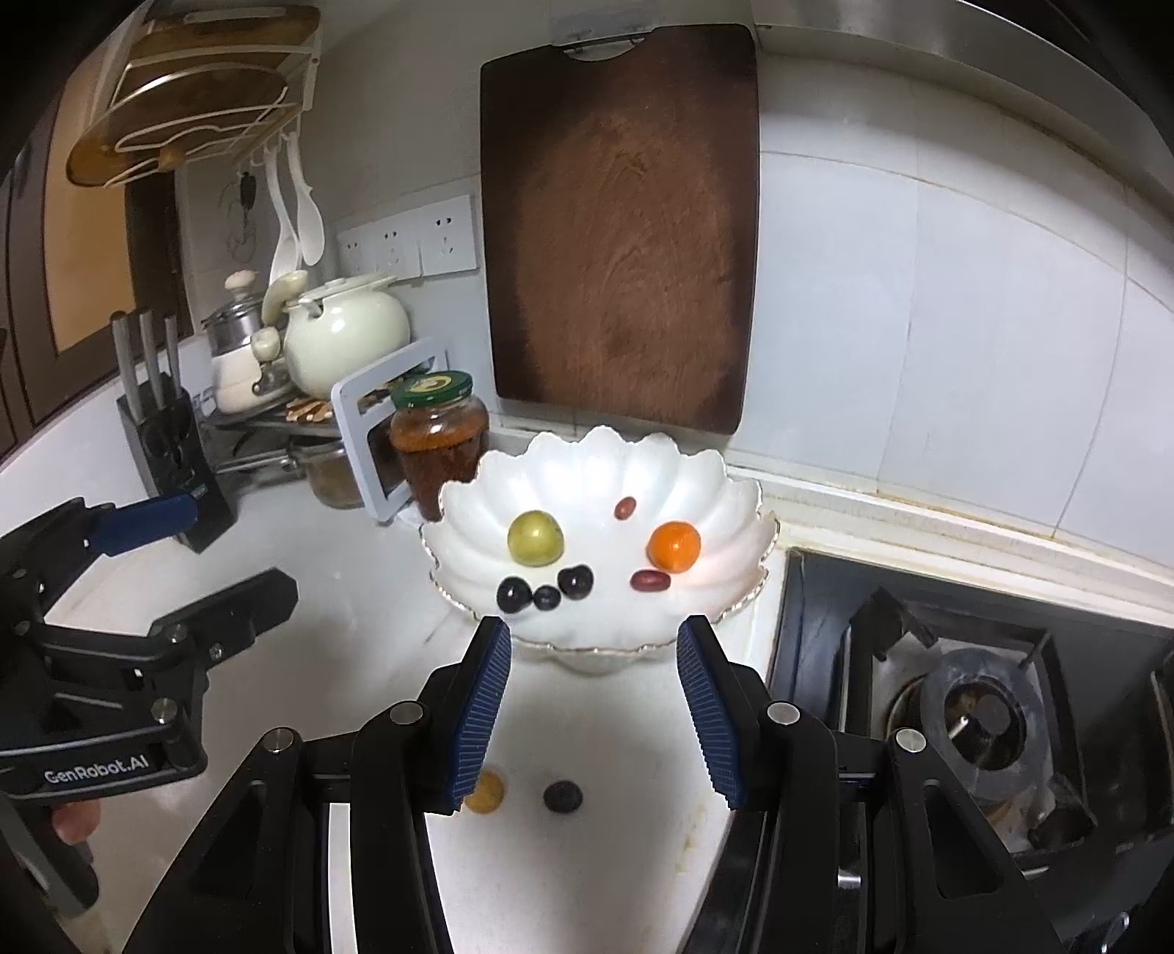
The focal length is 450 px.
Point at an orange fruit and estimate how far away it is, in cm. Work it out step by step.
Location: (674, 544)
Edge pixels: (665, 571), (683, 521)
Apparent size = √((683 - 665)² + (571 - 521)²) = 53 px
Actual size ≈ 4.4 cm
Depth = focal length · actual size / apparent size = 450 · 4.4 / 53 = 37.4 cm
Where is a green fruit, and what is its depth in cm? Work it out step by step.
Location: (536, 534)
Edge pixels: (530, 510), (539, 565)
Apparent size = √((539 - 530)² + (565 - 510)²) = 56 px
Actual size ≈ 4.6 cm
Depth = focal length · actual size / apparent size = 450 · 4.6 / 56 = 37.0 cm
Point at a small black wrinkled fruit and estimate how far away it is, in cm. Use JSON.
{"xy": [515, 594], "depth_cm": 33.7}
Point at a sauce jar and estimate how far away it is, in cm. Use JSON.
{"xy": [438, 422], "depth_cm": 39.4}
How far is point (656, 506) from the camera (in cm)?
44.8
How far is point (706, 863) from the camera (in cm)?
18.7
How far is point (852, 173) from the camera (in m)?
0.250
